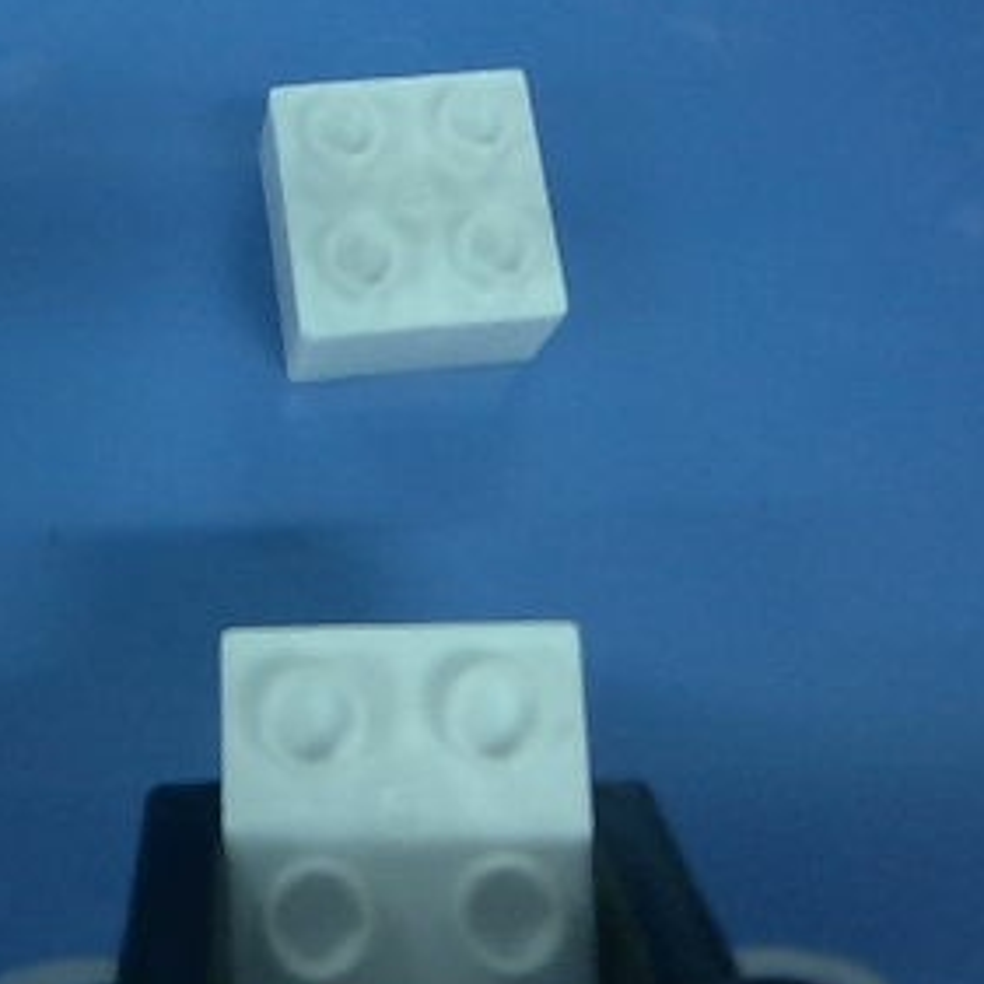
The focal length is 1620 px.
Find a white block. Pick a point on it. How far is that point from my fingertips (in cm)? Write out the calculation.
Where the fingertips would meet: at (398, 882), depth ≈ 16.0 cm
White block: at (414, 243), depth ≈ 19.0 cm
Forward = object depth - fingertip depth = 19.0 - 16.0 = 3.0 cm
Right of the fingertips ≈ 0.4 cm
Down from the fingertips ≈ -6.4 cm
Straight-line distance = √(forward² + right² + down²) = √(3.0² + 0.4² + (-6.4)²) = 7.1 cm
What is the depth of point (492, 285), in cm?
18.9
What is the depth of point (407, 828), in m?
0.14
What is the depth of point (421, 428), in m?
0.20
